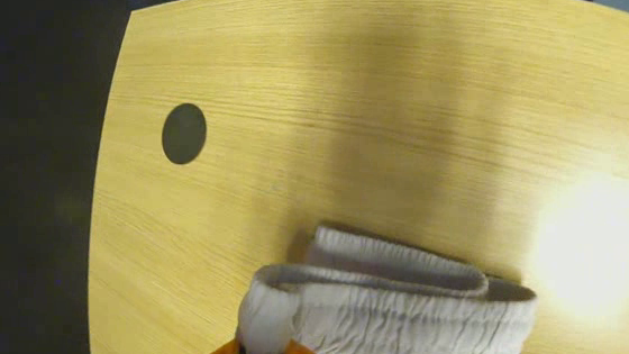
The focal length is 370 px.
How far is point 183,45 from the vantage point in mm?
305

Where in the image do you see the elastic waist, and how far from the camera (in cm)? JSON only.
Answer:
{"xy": [398, 321], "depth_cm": 17.2}

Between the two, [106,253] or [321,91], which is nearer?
[321,91]

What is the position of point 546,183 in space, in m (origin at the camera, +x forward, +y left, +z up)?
(0.172, -0.132, -0.003)

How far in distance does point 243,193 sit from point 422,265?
14.2 centimetres

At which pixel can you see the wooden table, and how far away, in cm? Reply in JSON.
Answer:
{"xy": [385, 80], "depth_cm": 21.8}

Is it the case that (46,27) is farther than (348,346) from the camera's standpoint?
Yes

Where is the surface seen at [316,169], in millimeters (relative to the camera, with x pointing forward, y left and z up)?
(237, -1, 6)

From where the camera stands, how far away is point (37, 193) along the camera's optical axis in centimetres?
28.4

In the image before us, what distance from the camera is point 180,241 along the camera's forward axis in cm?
29.2

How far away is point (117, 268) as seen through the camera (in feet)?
1.108

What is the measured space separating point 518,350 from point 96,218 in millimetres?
427

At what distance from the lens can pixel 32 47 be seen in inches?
9.44

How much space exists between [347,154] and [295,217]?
60mm

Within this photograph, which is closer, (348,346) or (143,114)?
(348,346)

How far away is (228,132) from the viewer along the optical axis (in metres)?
0.273

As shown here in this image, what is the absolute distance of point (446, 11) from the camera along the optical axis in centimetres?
19.9

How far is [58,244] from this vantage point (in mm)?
320

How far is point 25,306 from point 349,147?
38.4 cm
